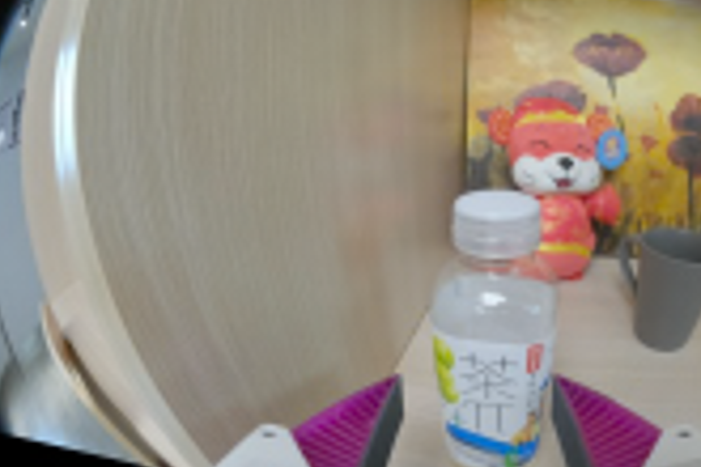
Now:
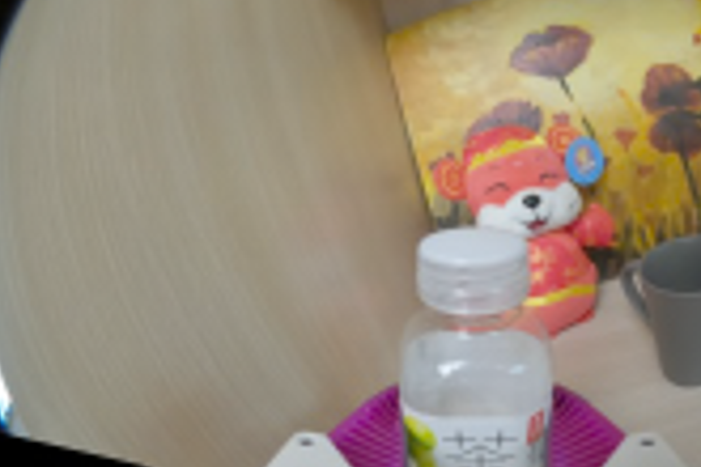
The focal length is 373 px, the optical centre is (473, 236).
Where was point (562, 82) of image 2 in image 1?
[611, 81]
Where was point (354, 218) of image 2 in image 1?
[421, 128]
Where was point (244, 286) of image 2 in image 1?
[348, 139]
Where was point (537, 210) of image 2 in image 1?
[568, 171]
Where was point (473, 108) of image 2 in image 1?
[530, 77]
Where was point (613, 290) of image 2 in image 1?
[604, 264]
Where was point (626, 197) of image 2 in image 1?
[634, 191]
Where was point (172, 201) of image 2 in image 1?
[323, 46]
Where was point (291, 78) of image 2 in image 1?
out of view
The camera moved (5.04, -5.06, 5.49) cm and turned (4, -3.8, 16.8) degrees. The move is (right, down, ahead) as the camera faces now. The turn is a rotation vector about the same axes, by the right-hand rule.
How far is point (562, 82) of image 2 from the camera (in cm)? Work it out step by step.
In image 1: (611, 81)
Lens distortion: too large to triangulate
Depth by eye ≈ 41.9 cm
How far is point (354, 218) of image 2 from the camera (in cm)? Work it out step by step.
In image 1: (421, 128)
Lens distortion: small
Without the rotation = (421, 128) rotated by (-4, 3.8, -16.8) degrees = (422, 172)
Disparity in x = 422 − 354 = 68 px
Pixels from centre = 422 − 473 = -51 px
Depth = (focal length × move right − pixels from centre × move ahead) / disparity = (373 × 5.04 − (-51) × 5.49) / 68 = (1879.92 − (-279.99)) / 68 = 2159.91 / 68 = 31.8 cm
